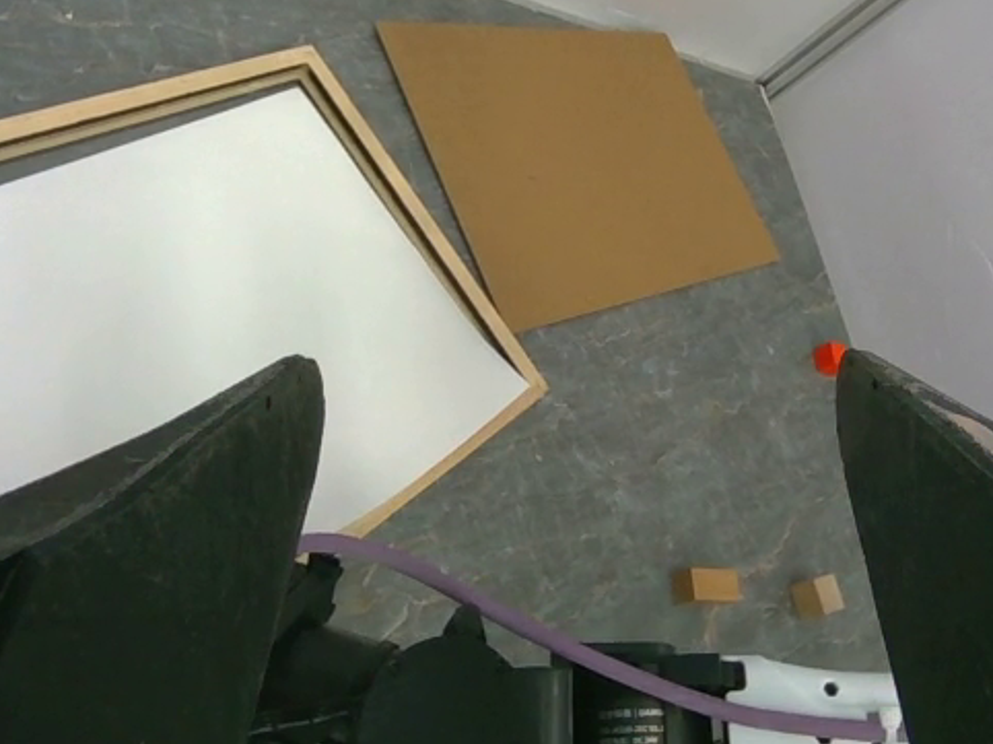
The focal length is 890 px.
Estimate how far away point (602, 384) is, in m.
0.763
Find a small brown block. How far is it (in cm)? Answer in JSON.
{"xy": [703, 586], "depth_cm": 70.1}
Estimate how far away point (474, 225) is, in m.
0.752
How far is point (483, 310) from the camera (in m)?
0.704
